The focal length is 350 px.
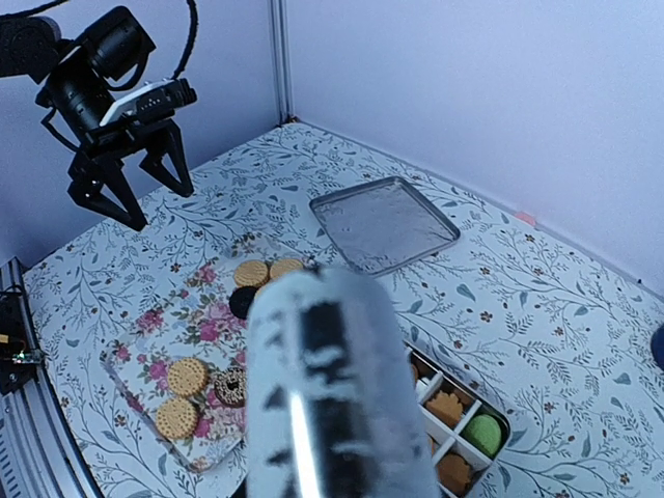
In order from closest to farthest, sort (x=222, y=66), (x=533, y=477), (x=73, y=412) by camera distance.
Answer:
(x=533, y=477), (x=73, y=412), (x=222, y=66)

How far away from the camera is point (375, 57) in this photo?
62.3cm

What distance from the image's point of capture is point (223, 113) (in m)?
0.761

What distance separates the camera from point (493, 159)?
0.574 meters

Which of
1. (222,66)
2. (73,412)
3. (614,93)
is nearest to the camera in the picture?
(73,412)

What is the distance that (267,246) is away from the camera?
512mm

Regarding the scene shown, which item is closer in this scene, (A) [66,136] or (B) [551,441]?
(B) [551,441]

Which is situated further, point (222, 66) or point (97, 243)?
point (222, 66)

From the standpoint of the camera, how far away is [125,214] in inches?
11.53

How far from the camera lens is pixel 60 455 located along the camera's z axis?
27.3cm

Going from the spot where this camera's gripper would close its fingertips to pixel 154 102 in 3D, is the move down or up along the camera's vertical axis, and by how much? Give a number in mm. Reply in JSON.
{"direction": "up", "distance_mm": 175}

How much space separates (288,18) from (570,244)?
757mm

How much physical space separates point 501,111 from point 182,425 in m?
0.630

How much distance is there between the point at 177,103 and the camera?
0.261 meters

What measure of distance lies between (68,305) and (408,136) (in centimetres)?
68.2

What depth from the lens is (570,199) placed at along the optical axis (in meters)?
0.502

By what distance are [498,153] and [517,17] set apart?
0.785ft

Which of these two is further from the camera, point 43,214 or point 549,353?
point 43,214

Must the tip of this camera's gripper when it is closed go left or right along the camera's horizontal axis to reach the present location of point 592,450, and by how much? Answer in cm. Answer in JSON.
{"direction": "right", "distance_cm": 28.8}

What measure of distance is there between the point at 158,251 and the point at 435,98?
1.784 ft

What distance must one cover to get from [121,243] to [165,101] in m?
0.369

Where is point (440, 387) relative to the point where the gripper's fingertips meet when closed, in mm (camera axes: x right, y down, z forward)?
(107, 90, 235)

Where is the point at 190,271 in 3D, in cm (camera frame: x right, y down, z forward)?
(-20.6, 3.5, 48.4)

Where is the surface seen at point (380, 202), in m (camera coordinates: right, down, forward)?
(0.079, -0.074, 0.589)

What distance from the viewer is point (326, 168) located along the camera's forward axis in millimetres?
671

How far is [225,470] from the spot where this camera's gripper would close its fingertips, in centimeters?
28.0

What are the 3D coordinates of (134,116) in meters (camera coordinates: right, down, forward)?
(-0.183, -0.120, 0.276)
